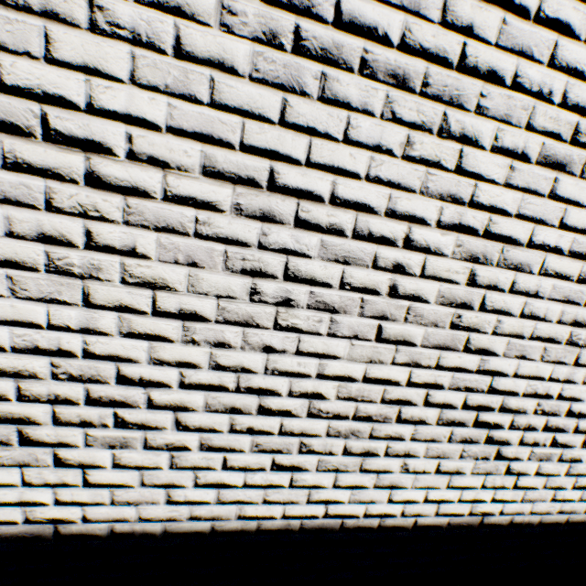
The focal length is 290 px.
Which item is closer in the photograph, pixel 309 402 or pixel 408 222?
pixel 408 222

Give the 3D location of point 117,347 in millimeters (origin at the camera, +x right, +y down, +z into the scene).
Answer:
(-746, 232, 1246)

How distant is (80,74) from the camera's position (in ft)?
3.15

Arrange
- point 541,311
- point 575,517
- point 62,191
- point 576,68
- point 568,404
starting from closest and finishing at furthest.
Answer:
point 62,191
point 576,68
point 541,311
point 568,404
point 575,517

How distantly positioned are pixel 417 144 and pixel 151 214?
43.3 inches

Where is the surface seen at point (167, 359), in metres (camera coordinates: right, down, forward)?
(-0.56, 0.29, 1.30)

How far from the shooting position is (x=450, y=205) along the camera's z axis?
130 cm

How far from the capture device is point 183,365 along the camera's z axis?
132 cm

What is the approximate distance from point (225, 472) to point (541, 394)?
73.7 inches

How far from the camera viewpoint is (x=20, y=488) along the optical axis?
1.37m

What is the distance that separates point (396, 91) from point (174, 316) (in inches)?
49.8

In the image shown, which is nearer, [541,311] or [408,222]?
[408,222]

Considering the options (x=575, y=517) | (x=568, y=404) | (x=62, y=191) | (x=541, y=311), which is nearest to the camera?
(x=62, y=191)

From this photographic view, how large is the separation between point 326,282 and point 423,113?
778 mm

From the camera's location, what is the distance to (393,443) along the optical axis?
1664mm

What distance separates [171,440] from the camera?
1.42 m

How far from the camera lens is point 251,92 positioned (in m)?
1.05

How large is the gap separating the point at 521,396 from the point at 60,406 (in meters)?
2.40

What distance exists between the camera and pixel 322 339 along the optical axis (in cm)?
139

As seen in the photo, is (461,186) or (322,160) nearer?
(322,160)

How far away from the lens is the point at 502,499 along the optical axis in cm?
197

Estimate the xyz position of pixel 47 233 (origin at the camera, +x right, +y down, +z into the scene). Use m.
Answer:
(-0.91, -0.22, 1.08)

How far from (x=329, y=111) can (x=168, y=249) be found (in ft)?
2.69
